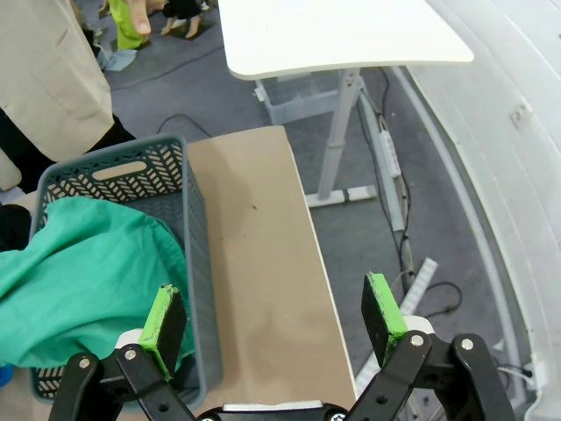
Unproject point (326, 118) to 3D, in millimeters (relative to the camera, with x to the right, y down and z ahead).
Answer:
(245, -526, 1667)

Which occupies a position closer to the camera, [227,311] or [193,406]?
[193,406]

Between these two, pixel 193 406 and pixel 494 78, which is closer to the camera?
pixel 193 406

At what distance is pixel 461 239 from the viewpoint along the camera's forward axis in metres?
1.37

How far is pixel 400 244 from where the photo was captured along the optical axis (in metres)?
1.37

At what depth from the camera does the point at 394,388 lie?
0.235ft

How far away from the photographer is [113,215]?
1.172 ft

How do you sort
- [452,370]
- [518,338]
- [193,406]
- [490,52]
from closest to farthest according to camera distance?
[452,370] → [193,406] → [490,52] → [518,338]

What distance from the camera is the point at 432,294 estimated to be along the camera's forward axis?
4.194 feet

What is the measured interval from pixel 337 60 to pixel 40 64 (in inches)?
23.56

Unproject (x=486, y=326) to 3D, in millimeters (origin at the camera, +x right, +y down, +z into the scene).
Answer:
(942, 505, 1192)

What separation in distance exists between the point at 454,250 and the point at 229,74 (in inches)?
63.13

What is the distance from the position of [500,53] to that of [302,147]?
1.05 m

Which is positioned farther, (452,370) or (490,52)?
(490,52)

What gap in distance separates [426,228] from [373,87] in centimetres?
91.4

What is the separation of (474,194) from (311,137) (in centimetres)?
89.8

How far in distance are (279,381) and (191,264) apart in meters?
0.19

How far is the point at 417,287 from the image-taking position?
1.28m

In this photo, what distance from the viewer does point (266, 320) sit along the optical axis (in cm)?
39.3

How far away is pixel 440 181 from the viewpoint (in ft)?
4.92

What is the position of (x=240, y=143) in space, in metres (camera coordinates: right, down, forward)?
(-0.065, -0.117, 0.504)

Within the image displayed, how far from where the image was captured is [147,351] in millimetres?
96

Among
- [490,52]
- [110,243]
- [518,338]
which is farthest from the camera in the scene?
[518,338]
